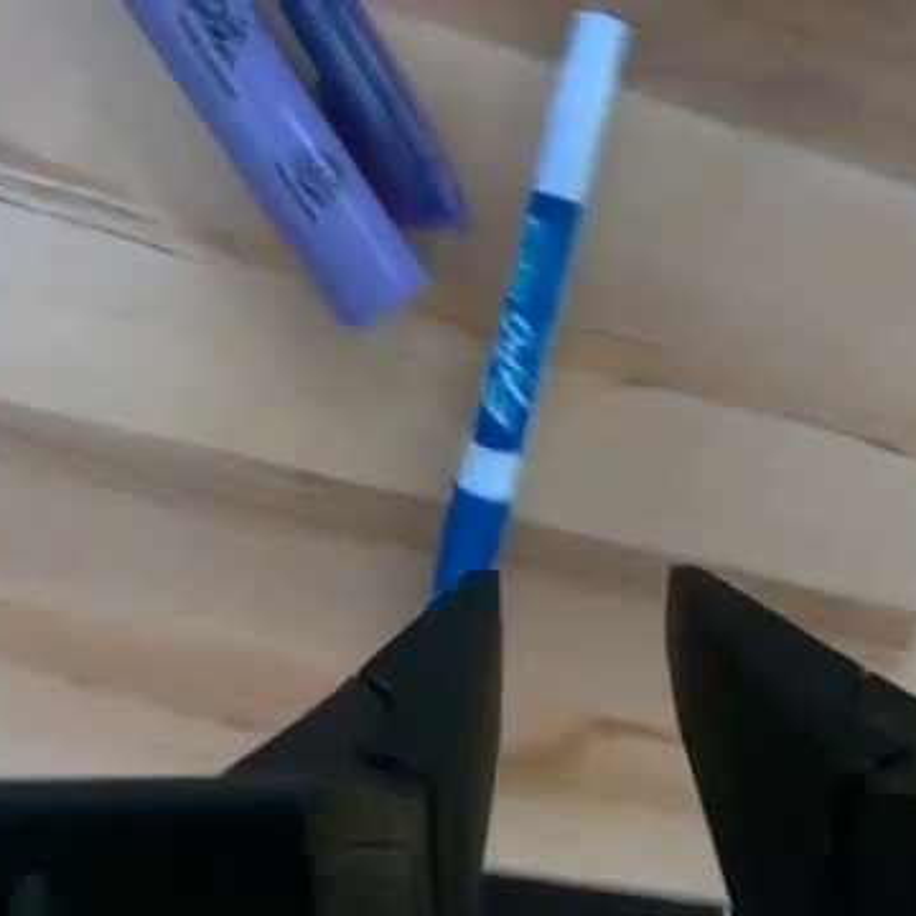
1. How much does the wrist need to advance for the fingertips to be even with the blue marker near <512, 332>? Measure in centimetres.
5.8
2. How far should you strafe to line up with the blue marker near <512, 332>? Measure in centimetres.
left 1.1
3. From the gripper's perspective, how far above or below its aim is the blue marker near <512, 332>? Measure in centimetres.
up 2.4
